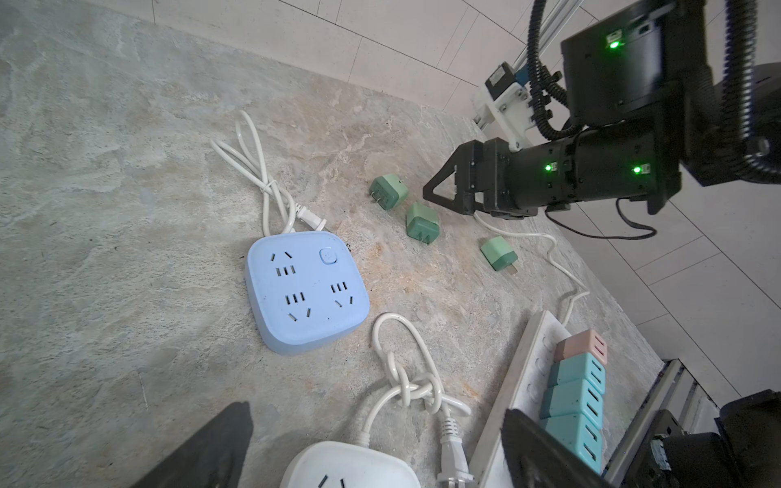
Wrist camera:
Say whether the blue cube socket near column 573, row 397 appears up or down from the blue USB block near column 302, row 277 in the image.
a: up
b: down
b
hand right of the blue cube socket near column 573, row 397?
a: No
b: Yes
a
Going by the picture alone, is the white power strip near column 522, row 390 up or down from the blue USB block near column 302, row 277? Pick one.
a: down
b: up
a
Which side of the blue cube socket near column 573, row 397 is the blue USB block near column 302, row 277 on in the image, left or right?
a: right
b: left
b
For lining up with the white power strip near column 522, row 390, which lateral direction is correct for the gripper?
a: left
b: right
b
